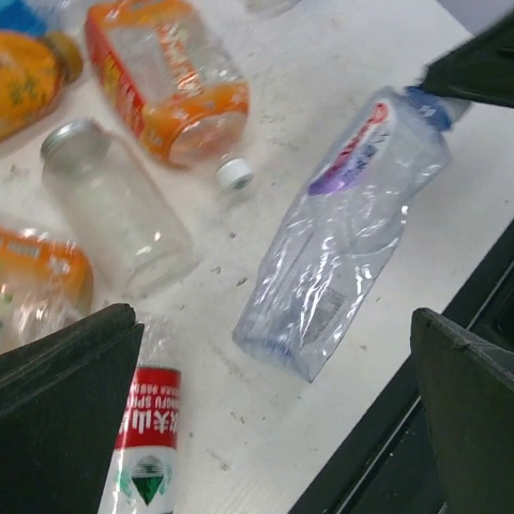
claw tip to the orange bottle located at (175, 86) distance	305 mm
